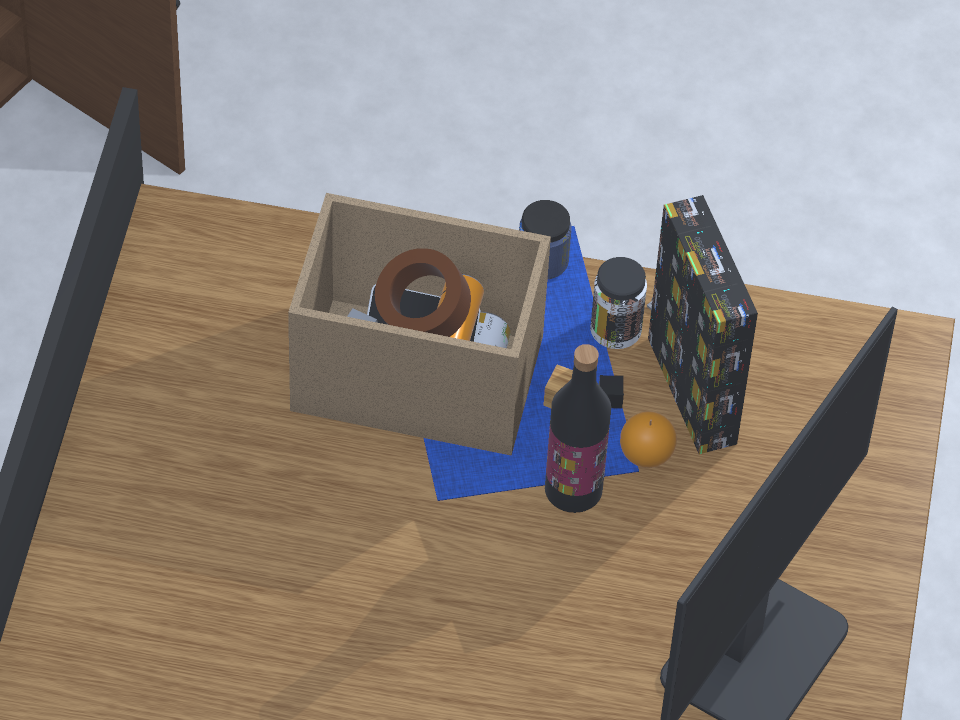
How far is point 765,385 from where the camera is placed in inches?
190.29

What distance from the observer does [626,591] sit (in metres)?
4.637

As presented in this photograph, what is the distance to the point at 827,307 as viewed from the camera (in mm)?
4913

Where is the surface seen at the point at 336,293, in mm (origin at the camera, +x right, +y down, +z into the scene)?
(-194, -90, 4873)

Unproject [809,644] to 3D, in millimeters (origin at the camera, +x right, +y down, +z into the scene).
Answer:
(418, 361, 4588)

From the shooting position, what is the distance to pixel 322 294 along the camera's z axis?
4785 millimetres

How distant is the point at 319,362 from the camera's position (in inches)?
184.17

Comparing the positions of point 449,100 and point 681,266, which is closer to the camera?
point 681,266

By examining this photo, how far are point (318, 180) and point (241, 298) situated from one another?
1007mm

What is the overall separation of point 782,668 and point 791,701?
4.9cm

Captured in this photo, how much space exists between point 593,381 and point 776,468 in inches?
15.10

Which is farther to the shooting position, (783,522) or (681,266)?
(681,266)

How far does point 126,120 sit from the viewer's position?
4.822m

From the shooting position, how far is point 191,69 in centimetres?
600.3

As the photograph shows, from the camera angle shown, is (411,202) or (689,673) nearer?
(689,673)

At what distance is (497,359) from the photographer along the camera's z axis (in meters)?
4.586

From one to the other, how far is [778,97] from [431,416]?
1493mm
